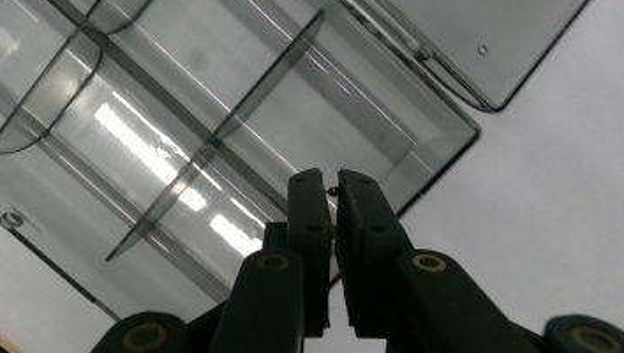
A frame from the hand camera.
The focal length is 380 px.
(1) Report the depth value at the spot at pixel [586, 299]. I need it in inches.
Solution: About 6.5 inches.
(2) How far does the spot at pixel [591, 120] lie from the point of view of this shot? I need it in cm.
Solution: About 15.7 centimeters.
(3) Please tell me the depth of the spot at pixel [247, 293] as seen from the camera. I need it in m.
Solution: About 0.060 meters.
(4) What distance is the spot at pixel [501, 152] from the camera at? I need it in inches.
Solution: About 6.2 inches.
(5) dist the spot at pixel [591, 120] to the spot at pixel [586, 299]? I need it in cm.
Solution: About 7.5 centimeters.
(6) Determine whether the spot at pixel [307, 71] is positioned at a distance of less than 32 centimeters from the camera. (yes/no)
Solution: Yes.
